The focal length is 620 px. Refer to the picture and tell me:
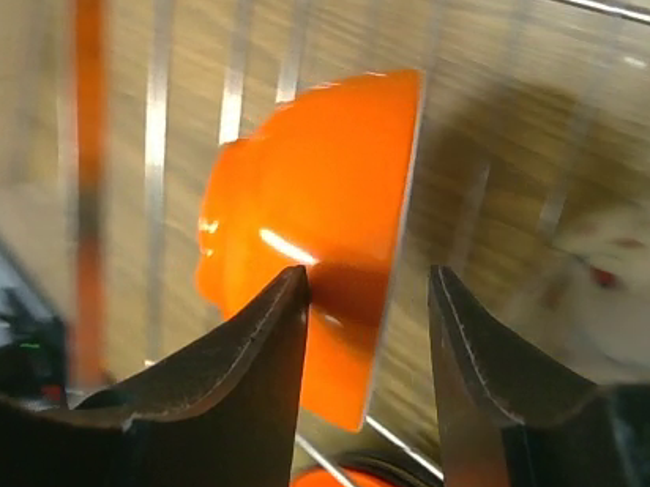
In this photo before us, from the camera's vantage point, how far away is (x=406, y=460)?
307 mm

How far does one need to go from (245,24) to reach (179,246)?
0.534 ft

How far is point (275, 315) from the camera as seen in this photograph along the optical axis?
114 mm

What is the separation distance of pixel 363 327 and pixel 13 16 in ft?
1.489

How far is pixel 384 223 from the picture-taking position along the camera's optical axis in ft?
0.464

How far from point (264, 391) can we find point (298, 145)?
80 mm

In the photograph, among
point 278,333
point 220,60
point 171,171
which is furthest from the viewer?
point 171,171

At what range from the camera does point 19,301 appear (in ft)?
2.193

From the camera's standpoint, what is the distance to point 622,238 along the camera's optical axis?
17.3 cm

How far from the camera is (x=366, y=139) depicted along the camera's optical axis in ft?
0.514

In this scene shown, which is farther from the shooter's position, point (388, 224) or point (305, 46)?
point (305, 46)

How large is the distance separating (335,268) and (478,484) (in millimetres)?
86

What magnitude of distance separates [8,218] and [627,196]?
621 millimetres

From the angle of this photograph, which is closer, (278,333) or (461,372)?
(461,372)

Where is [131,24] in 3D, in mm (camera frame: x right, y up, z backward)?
(-122, 140, -398)

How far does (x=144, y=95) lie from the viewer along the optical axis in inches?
16.03

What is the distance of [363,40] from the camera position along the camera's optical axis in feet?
0.861

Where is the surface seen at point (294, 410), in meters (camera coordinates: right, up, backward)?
(-0.006, -0.034, -0.131)

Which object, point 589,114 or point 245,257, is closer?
point 245,257

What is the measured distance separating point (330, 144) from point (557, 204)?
0.100m

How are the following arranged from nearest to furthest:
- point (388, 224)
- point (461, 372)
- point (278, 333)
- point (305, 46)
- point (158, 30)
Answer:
point (461, 372) → point (278, 333) → point (388, 224) → point (305, 46) → point (158, 30)

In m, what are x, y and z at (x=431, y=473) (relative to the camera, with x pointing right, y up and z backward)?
(0.051, -0.108, -0.296)

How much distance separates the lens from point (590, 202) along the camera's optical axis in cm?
20.7
